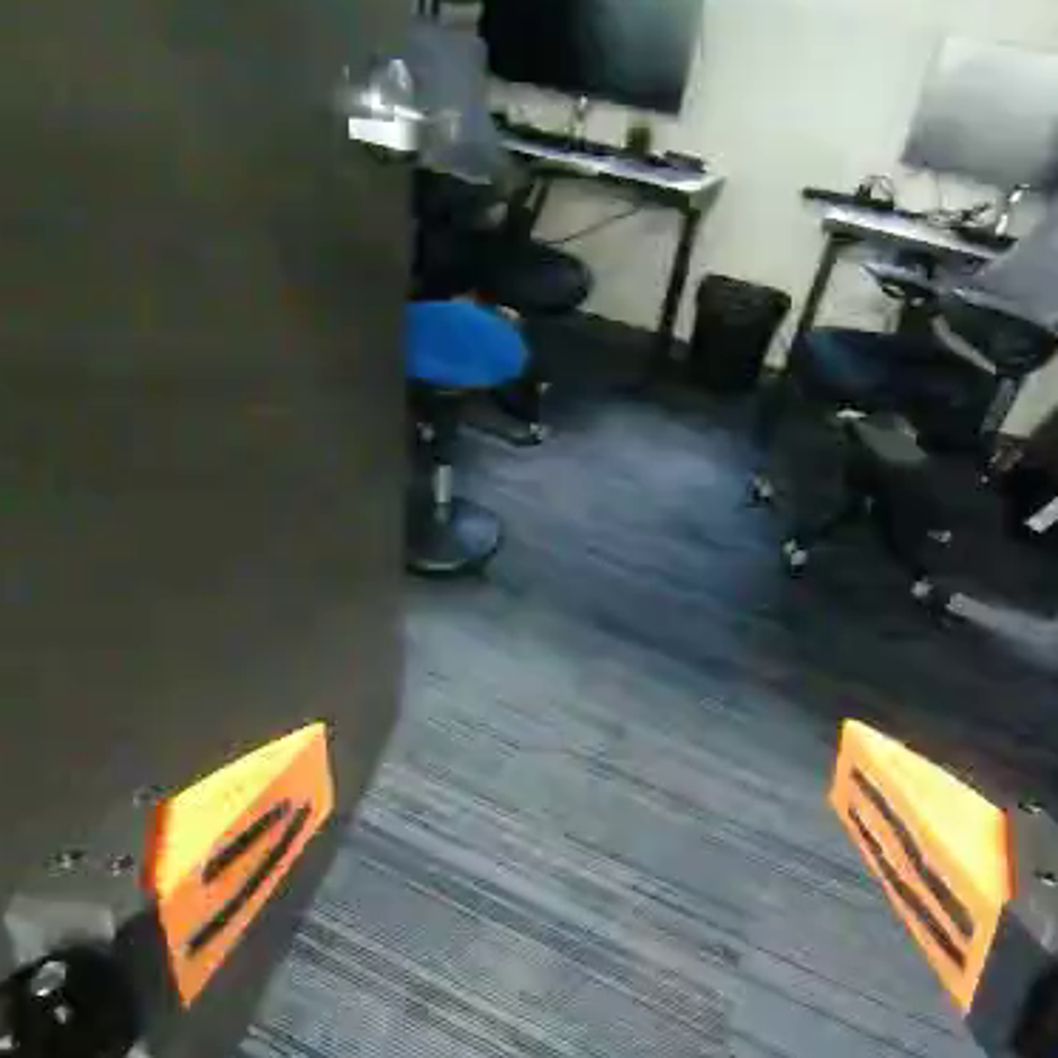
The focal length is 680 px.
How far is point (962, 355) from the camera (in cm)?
182.0
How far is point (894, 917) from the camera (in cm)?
114.5
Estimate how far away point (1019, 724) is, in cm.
154.4
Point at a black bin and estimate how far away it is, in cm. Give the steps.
Location: (741, 316)
Endpoints: (696, 327), (767, 346)
Span in the image = √((767 − 696)² + (346 − 327)²) = 73 px
Real span ≈ 29.5 cm
Depth = focal length × real span / span in the image = 680 × 29.5 / 73 = 274.8 cm
